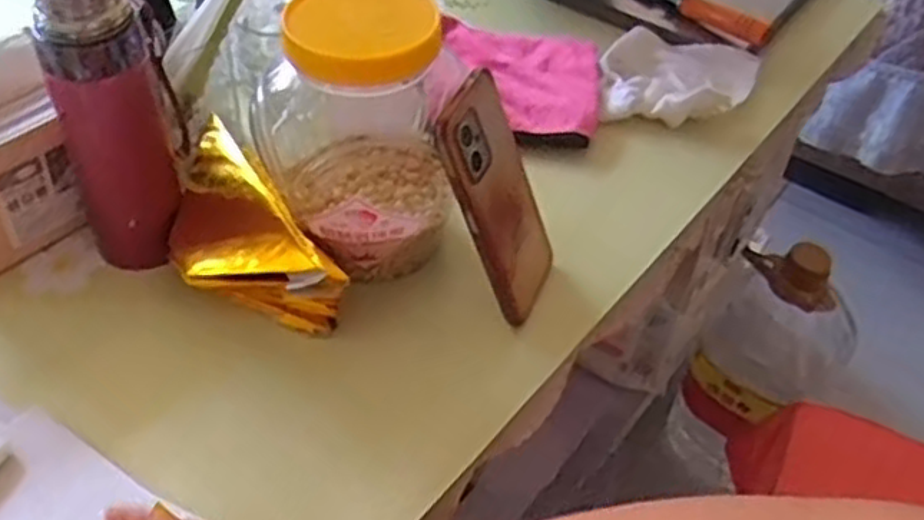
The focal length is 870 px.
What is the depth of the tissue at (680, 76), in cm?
78.3
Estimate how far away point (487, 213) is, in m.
0.558
